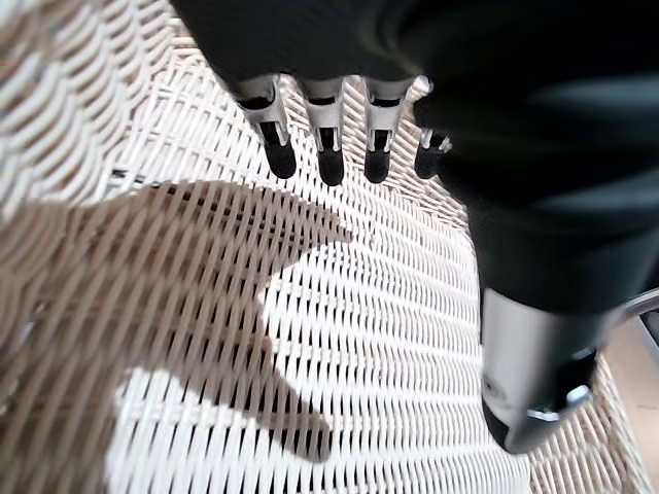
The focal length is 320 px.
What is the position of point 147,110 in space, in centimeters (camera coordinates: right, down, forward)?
(-9.1, -7.5, 15.6)

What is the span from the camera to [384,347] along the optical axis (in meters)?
0.191

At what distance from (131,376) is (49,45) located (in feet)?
0.350

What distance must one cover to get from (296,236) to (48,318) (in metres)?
0.111

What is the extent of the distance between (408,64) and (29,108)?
109 millimetres

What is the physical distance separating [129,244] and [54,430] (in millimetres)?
66

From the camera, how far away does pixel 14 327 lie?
0.315 feet

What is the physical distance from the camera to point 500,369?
7.0 centimetres

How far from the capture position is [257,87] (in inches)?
3.71

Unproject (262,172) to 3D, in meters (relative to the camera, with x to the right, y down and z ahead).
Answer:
(-0.043, -0.054, 0.186)

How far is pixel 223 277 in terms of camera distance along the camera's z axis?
0.146 m

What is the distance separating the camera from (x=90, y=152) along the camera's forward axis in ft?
0.407

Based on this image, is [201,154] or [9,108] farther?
[201,154]

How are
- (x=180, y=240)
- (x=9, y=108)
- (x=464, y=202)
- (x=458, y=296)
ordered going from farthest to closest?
(x=458, y=296) → (x=180, y=240) → (x=9, y=108) → (x=464, y=202)

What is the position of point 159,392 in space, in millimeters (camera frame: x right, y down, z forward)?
(-61, 44, 111)

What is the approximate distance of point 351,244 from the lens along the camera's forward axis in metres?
0.209

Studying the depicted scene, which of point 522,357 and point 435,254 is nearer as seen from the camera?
point 522,357

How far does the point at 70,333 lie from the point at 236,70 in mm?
97

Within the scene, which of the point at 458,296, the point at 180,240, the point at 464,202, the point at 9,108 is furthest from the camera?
the point at 458,296

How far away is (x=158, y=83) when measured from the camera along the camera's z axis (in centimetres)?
16.4

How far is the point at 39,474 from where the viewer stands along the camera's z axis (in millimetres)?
85

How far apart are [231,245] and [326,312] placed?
0.201 feet

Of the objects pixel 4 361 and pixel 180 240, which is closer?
pixel 4 361
